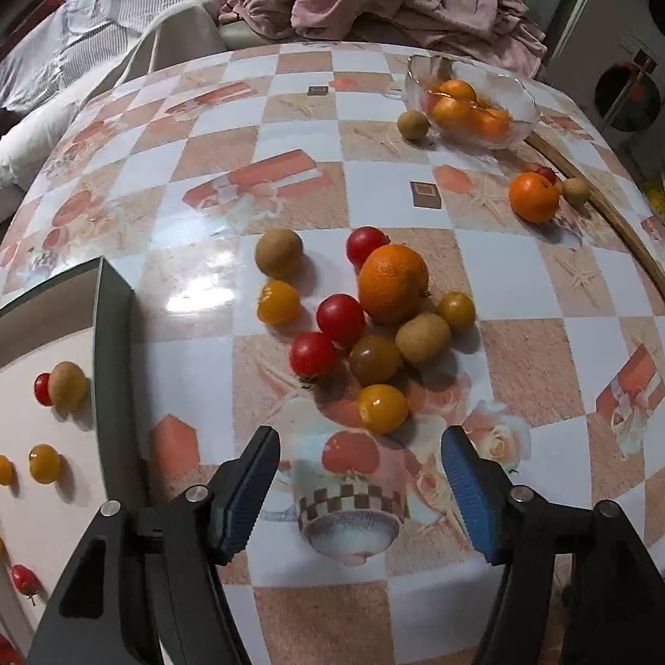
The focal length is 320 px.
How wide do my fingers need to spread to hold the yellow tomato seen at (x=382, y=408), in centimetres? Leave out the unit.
2.2
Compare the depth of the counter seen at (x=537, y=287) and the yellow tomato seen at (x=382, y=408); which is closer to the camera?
yellow tomato
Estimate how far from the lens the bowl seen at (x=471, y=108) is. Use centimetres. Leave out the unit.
18.9
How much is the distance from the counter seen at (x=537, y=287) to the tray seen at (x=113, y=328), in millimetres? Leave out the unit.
251
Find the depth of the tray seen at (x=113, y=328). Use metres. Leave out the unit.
0.127
